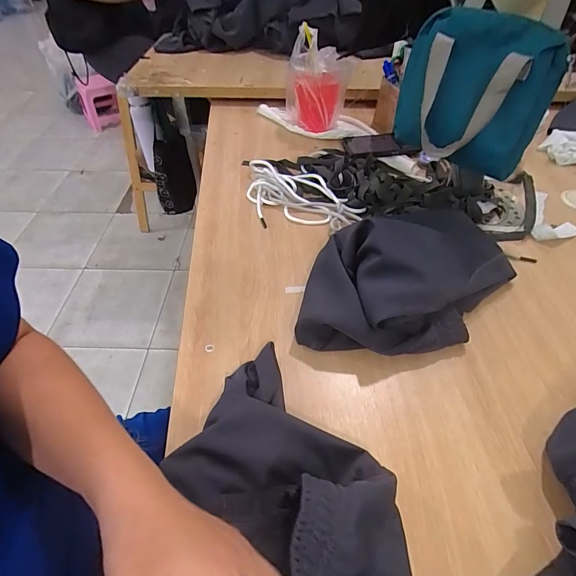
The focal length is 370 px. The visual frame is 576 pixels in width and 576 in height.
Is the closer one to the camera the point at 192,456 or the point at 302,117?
the point at 192,456

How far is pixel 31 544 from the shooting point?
0.903 ft

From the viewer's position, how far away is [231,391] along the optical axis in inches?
15.54

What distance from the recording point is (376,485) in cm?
28.4

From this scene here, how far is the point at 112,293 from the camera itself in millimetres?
1564

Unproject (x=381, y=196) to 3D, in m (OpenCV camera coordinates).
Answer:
(0.162, -0.158, 0.636)

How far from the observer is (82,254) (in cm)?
173.7

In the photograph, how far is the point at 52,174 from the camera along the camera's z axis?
2174mm

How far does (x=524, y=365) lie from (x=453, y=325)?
0.10m

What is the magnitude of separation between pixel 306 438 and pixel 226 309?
215 millimetres

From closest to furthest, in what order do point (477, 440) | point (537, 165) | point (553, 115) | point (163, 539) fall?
point (163, 539), point (477, 440), point (537, 165), point (553, 115)

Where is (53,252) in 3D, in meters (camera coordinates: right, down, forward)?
(-1.121, -0.170, 1.762)

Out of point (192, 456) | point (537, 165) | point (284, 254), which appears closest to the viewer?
point (192, 456)

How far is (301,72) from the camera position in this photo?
0.76m

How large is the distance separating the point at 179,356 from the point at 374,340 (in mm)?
243

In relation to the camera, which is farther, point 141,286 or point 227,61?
point 141,286

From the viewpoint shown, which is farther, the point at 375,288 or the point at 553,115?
the point at 553,115

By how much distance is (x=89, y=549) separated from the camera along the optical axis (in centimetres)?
28.9

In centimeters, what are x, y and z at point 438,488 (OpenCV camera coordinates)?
(14.7, 19.6, 36.1)

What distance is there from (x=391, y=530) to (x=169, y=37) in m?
1.36

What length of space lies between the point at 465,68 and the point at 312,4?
0.73 meters

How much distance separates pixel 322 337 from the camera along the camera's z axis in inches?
17.79

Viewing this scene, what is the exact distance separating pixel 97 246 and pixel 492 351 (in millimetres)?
1775
